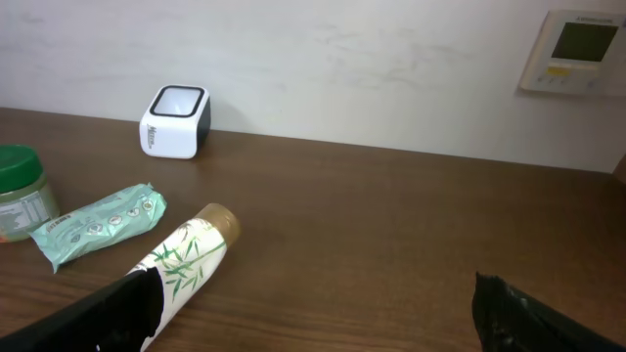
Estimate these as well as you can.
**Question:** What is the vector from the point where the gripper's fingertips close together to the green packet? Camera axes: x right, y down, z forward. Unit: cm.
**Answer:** -19.6, 0.7, 23.9

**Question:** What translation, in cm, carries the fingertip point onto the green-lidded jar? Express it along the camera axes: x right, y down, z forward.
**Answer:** -28.6, 0.0, 22.6

